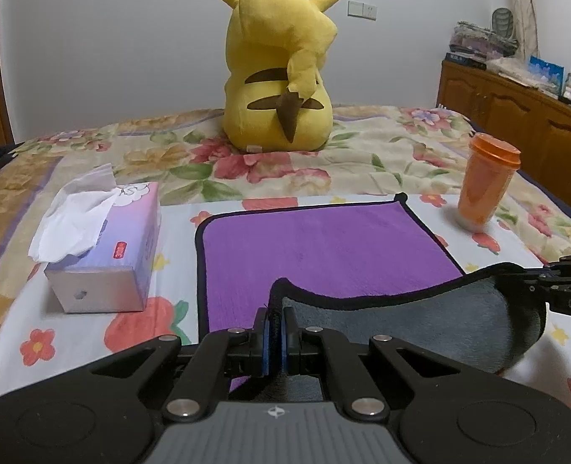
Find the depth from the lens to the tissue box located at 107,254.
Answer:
I'd say 231 millimeters.
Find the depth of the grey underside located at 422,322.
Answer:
I'd say 199 millimeters.
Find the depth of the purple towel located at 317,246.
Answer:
I'd say 343 millimeters.
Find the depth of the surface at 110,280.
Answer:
I'd say 230 millimeters.
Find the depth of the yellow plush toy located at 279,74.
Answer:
I'd say 546 millimeters.
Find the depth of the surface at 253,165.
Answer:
I'd say 545 millimeters.
